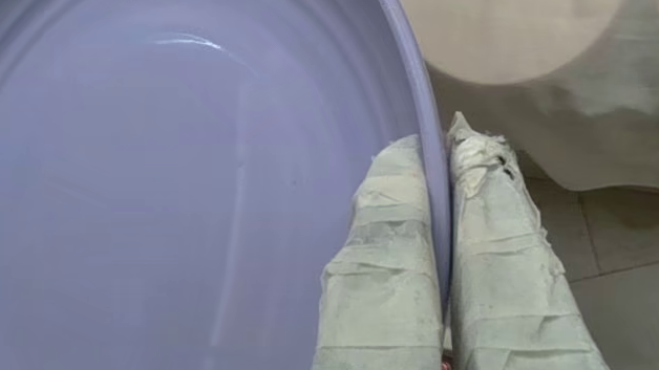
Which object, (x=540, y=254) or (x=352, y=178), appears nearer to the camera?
(x=540, y=254)

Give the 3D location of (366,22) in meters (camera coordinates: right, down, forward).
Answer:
(0.008, -0.035, 0.148)

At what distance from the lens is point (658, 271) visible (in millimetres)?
1017

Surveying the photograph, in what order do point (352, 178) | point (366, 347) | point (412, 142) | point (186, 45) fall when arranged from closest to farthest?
point (366, 347) → point (412, 142) → point (352, 178) → point (186, 45)

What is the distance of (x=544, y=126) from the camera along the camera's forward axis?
71.5 centimetres

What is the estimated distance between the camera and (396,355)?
8.5 centimetres

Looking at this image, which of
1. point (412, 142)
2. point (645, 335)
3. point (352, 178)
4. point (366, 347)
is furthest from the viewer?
point (645, 335)

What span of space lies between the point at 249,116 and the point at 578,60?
0.56 meters

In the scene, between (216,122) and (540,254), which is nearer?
(540,254)

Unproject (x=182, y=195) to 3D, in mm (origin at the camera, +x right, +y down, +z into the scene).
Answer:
(-38, 3, 178)

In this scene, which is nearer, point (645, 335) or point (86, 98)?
point (86, 98)

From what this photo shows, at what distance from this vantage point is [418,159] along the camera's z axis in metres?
0.12

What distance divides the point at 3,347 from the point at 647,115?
0.62 m

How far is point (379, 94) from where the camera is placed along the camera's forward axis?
0.15 metres

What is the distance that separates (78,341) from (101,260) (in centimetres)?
2.2

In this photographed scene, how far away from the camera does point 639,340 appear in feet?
3.32

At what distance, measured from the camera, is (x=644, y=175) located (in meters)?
0.75

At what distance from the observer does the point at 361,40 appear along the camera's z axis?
151 mm

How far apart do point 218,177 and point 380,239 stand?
78mm

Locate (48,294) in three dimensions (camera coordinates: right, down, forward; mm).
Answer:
(-76, 30, 191)

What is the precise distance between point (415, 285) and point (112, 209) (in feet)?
0.38

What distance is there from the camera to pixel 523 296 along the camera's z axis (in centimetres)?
9.4

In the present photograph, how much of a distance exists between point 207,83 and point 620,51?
0.57m
